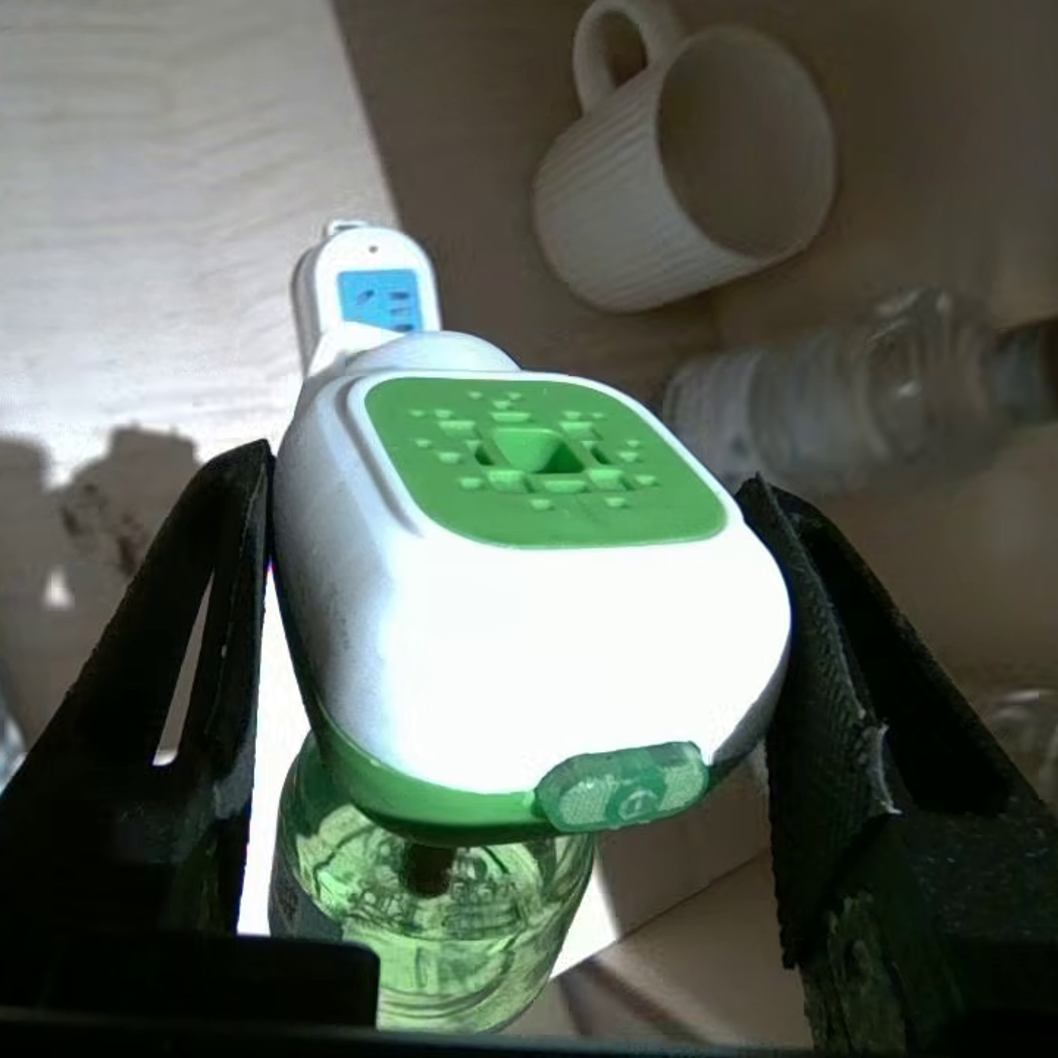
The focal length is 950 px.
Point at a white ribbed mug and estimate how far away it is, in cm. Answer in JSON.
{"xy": [698, 156], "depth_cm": 40.1}
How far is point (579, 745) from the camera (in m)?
0.086
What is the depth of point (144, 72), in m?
0.373
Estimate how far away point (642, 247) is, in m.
0.388
